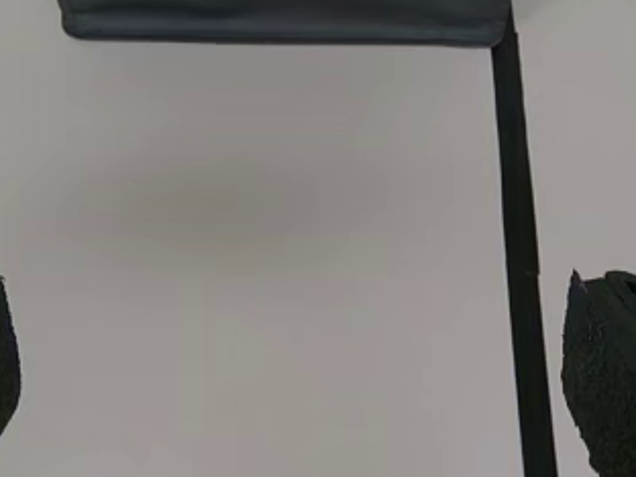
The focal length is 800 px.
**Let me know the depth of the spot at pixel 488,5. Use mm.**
~507 millimeters

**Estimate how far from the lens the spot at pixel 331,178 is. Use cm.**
~49.3 centimeters

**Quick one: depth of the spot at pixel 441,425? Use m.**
~0.429 meters

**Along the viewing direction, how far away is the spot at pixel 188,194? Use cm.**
~48.9 centimeters

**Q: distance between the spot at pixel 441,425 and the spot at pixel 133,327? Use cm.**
~17.9 centimeters

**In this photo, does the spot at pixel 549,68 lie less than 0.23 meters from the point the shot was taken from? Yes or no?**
no

